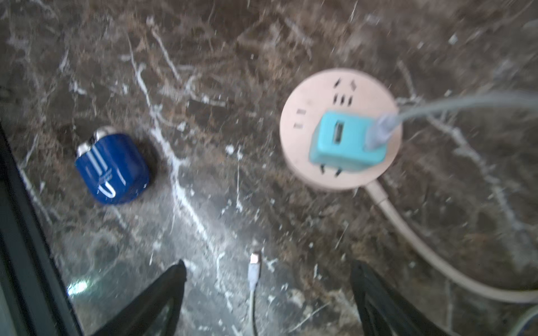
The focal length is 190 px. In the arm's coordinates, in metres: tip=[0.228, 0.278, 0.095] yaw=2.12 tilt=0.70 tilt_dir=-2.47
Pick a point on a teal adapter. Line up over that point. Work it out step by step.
Teal adapter: at (339, 138)
Spot straight below the gripper: (278, 246)
Offset right in the picture ≈ 0.041 m
Offset up in the picture ≈ 0.070 m
Picture right, in the arm's axes = (cos(yaw), sin(yaw)) = (cos(2.12), sin(2.12)) = (-0.522, 0.853)
Picture up, in the arm's axes = (-sin(yaw), cos(yaw)) = (-0.853, -0.522)
Move = offset right × picture right + offset up × picture up = 0.041 × (-0.522, 0.853) + 0.070 × (-0.853, -0.522) = (-0.081, -0.002) m
Target = tip + move = (0.228, 0.278) + (-0.081, -0.002) = (0.147, 0.276) m
Length of the move = √((-0.081)² + (-0.002)²) = 0.081 m
Lined up to begin with (within 0.02 m)? 0.081 ≥ 0.02, so no
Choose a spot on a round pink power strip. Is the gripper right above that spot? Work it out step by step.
Round pink power strip: at (342, 90)
Spot straight below the gripper: (278, 246)
Offset right in the picture ≈ 0.059 m
Offset up in the picture ≈ 0.128 m
Picture right, in the arm's axes = (cos(yaw), sin(yaw)) = (cos(2.12), sin(2.12)) = (-0.522, 0.853)
Picture up, in the arm's axes = (-sin(yaw), cos(yaw)) = (-0.853, -0.522)
Move = offset right × picture right + offset up × picture up = 0.059 × (-0.522, 0.853) + 0.128 × (-0.853, -0.522) = (-0.140, -0.016) m
Target = tip + move = (0.228, 0.278) + (-0.140, -0.016) = (0.088, 0.262) m
Length of the move = √((-0.140)² + (-0.016)²) = 0.141 m
Lined up (within 0.02 m)? 0.141 ≥ 0.02, so no
